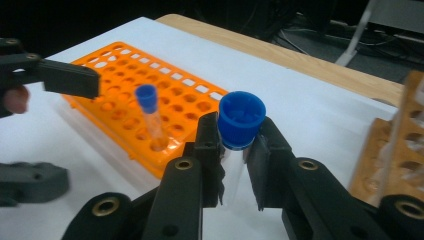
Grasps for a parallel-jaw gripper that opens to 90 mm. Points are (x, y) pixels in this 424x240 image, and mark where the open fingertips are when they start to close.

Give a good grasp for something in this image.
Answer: [[131, 125], [175, 111]]

